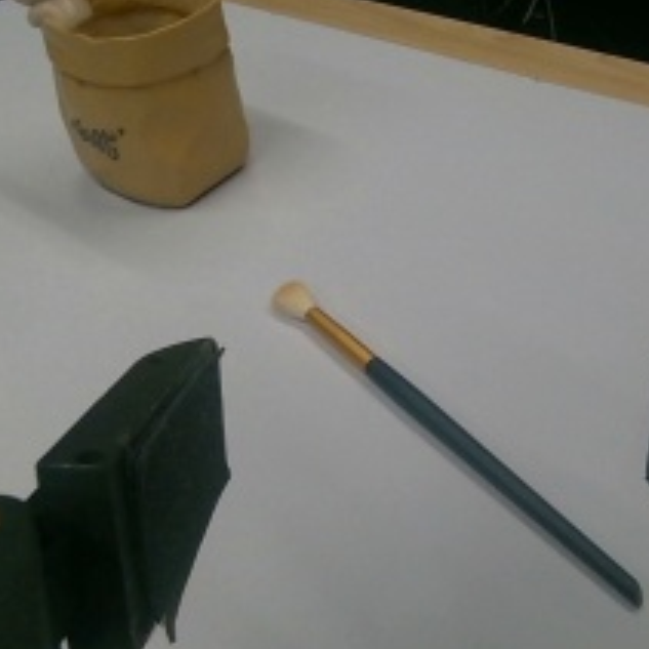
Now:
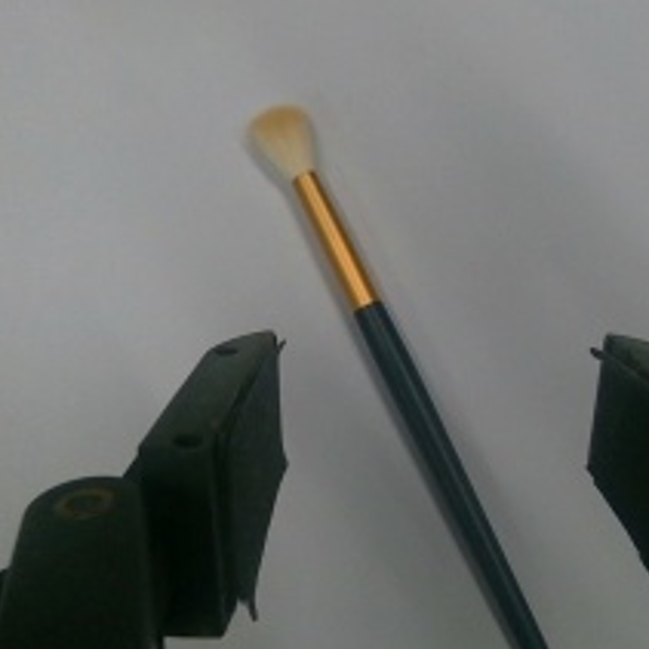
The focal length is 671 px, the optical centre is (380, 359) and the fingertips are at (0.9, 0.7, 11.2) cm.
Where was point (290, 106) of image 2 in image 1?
[294, 283]
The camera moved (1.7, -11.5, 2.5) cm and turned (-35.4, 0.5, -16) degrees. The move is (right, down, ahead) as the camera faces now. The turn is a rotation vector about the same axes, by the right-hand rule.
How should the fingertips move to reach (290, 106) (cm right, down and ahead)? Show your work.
In image 1: (294, 283)
Lens distortion: small
Corrected for the turn = (294, 283) rotated by (35.4, -0.5, 16) degrees = (363, -270)
Shift in y = -270 - 106 = -376 px
Pixels from centre = -270 - 359 = -629 px
Depth = (focal length · move down - pixels from centre · move ahead) / shift = (671 · (-11.5) - (-629) · 2.5) / (-376) = (-7716.5 - (-1572.5)) / (-376) = -6144 / (-376) = 16.3 cm
Right of the camera = (x - centre x) · depth / focal length = (290 - 380) · 16.3 / 671 = -2.2 cm
Down from the camera = (y - centre y) · depth / focal length = (106 - 359) · 16.3 / 671 = -6.1 cm
Offset = (right, down, depth) - fingertips = (-2.2, -6.1, 16.3) - (0.9, 0.7, 11.2) = (-3.1, -6.8, 5.1) cm
If I closed now, would that point be between the fingertips? no
